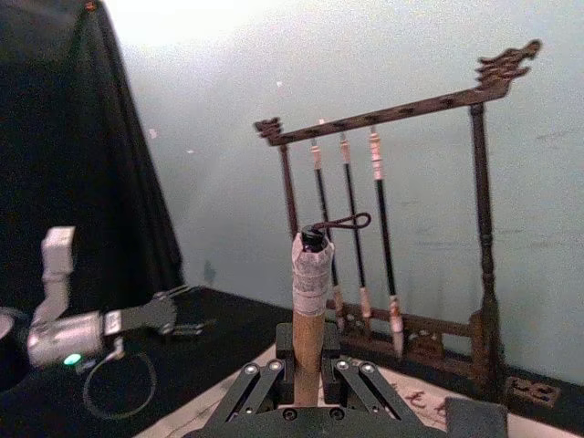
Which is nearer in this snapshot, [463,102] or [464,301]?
[463,102]

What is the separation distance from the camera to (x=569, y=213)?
1.265ft

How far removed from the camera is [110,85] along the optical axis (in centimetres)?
101.8

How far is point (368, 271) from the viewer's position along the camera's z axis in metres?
0.60

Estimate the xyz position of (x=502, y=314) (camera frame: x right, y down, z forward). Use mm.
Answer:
(275, 123, 462)

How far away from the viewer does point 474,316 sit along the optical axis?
0.36 metres

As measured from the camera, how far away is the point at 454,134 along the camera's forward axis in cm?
45.0

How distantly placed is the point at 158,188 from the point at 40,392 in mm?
600

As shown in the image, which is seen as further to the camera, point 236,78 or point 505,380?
point 236,78

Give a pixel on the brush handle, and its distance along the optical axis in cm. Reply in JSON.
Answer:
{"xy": [310, 302], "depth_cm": 12.3}

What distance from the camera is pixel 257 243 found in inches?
31.66

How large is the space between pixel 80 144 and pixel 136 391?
0.71 metres

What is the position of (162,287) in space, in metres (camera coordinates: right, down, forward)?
(-0.378, 0.205, 1.069)

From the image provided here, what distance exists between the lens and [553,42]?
14.23 inches

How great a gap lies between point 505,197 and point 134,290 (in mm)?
978

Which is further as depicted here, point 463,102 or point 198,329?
point 198,329

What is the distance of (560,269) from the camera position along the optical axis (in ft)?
1.33

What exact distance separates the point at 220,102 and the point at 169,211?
1.422ft
